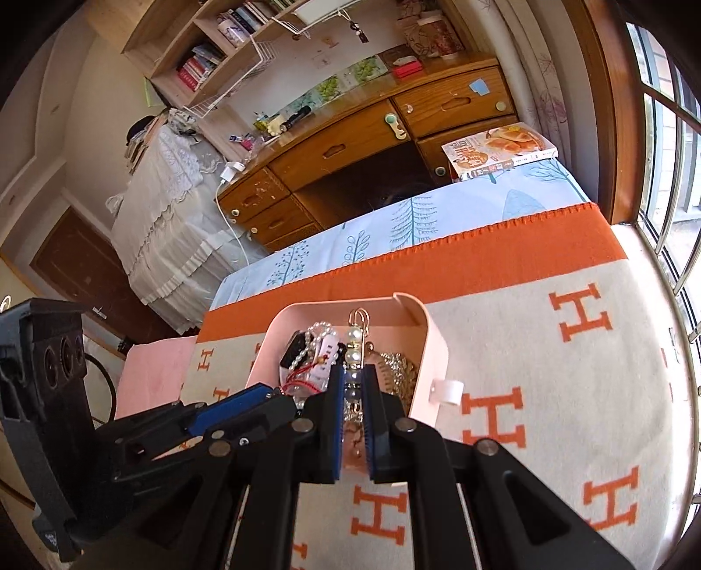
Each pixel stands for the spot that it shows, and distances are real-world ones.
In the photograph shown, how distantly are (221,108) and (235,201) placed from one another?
2.005 feet

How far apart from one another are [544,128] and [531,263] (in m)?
0.70

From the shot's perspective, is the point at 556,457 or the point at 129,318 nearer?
the point at 556,457

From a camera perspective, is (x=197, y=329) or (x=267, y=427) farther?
(x=197, y=329)

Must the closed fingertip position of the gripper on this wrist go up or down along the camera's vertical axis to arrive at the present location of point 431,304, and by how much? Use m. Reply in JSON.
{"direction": "up", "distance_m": 0.035}

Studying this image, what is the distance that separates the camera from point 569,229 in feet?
0.60

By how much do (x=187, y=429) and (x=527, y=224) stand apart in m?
0.33

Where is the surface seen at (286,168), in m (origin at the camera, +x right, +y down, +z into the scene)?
(-0.230, -0.475, 0.850)

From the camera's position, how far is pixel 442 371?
186 mm

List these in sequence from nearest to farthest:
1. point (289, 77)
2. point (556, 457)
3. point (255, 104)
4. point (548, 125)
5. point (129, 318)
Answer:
point (556, 457) → point (548, 125) → point (289, 77) → point (255, 104) → point (129, 318)

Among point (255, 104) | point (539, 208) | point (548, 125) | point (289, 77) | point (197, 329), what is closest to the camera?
point (539, 208)

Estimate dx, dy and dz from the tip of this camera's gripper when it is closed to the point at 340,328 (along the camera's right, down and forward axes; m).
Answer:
(-0.012, -0.010, 0.148)

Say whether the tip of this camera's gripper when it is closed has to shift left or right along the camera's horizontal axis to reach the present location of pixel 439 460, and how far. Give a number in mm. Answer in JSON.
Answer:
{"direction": "right", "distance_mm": 23}

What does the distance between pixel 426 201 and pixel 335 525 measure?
1.210 feet

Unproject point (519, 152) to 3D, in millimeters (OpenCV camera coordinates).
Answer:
(345, -307, 406)

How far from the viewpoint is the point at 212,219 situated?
1107 mm

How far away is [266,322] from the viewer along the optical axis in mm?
367

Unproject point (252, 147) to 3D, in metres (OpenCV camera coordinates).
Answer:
(-0.501, -0.782, 1.120)

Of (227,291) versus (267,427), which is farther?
(227,291)

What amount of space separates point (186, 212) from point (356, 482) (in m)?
1.30

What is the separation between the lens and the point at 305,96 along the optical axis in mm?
1014

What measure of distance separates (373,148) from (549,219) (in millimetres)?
680

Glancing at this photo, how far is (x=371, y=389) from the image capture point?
0.10 metres

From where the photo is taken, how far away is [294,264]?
0.41 m

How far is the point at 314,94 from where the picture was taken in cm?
100.2

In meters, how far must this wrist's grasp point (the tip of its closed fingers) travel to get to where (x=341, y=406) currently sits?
0.04

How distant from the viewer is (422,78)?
0.50 meters
